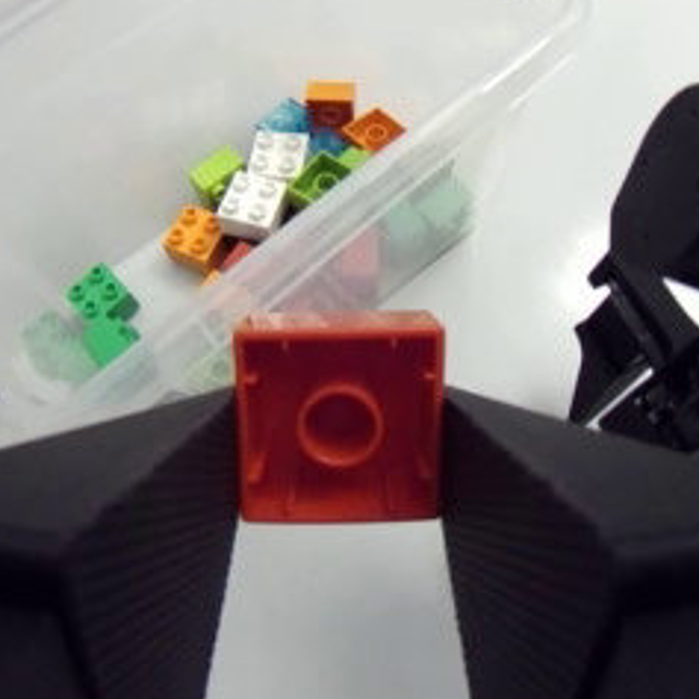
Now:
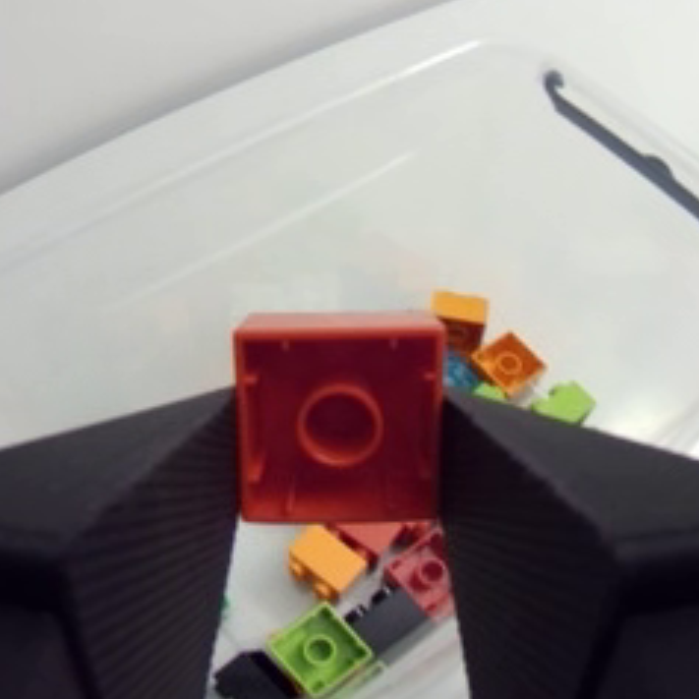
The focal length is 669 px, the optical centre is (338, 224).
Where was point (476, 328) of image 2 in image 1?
[346, 106]
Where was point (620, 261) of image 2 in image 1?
[442, 24]
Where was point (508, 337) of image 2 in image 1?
[375, 111]
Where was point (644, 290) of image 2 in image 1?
[464, 44]
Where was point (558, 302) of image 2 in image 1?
[409, 73]
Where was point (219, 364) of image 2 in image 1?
[125, 148]
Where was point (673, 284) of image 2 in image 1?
[483, 34]
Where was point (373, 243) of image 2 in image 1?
[237, 36]
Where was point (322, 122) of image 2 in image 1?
out of view
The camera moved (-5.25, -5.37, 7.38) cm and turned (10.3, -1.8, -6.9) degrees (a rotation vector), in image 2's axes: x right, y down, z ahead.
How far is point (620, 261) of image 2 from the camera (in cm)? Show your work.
Same point in image 1: (442, 24)
Lens distortion: too large to triangulate
Depth by eye ≈ 28.7 cm
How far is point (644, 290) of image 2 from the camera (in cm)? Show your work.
Same point in image 1: (464, 44)
Lens distortion: too large to triangulate
Depth by eye ≈ 27.9 cm
